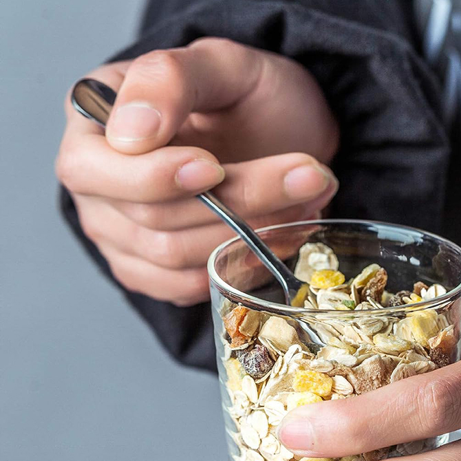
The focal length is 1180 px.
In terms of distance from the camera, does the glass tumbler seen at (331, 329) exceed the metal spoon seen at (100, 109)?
No
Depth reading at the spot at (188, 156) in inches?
The camera is 17.4 in from the spot at (188, 156).
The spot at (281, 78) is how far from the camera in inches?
Estimated at 20.8 in.
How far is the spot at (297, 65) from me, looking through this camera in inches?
Roughly 21.9 in.
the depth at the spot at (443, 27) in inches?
25.2 in.
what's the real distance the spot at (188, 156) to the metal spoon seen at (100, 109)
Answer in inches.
Straight line: 2.0 in.
